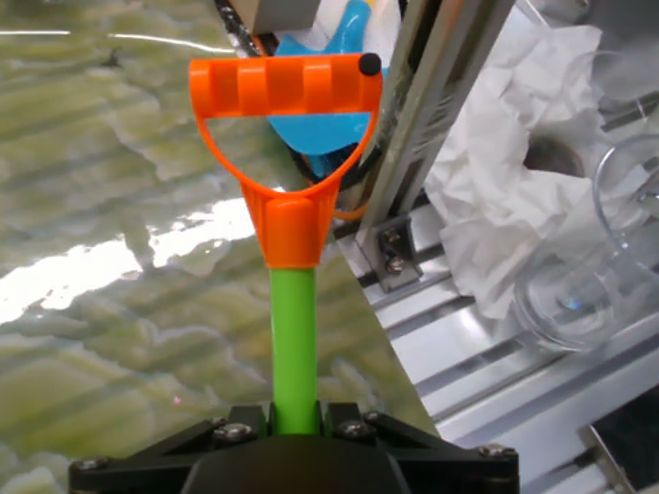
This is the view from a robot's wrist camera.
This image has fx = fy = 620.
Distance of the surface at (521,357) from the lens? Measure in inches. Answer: 16.1 inches
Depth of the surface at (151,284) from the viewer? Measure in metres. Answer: 0.397 metres
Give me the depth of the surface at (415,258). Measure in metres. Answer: 0.431 metres
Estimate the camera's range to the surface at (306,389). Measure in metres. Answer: 0.153 metres
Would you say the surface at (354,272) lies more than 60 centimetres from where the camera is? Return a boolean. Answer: false
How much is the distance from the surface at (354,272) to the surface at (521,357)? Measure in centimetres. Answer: 12.1 centimetres
